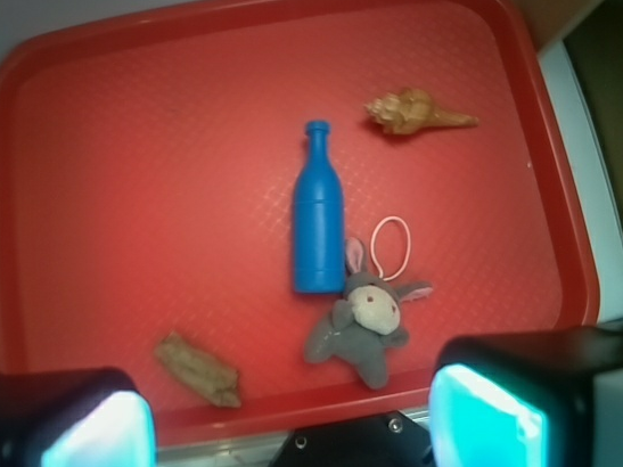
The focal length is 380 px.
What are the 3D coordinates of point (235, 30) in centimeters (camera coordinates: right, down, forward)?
(-5.5, -14.9, 27.0)

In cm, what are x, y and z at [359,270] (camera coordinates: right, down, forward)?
(3.1, 2.4, 24.2)

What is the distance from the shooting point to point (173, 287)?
0.243 metres

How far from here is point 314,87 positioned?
268mm

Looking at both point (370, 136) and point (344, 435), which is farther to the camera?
point (370, 136)

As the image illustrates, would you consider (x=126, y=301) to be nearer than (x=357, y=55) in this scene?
Yes

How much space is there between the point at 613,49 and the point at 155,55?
325mm

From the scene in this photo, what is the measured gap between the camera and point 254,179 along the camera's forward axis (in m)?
0.257

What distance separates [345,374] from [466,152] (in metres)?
0.175

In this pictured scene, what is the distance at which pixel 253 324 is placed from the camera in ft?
0.800

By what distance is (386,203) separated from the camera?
260 mm

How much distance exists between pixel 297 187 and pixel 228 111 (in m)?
0.079

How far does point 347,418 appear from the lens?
0.744 ft

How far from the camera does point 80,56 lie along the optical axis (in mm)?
258

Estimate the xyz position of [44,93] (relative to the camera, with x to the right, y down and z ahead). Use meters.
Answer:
(-0.193, -0.102, 0.254)

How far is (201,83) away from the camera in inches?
10.36

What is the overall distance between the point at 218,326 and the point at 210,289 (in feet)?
0.080

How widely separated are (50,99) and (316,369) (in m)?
0.267

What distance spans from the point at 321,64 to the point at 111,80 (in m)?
0.152

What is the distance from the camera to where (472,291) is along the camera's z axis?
256 mm

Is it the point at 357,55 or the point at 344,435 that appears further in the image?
the point at 357,55
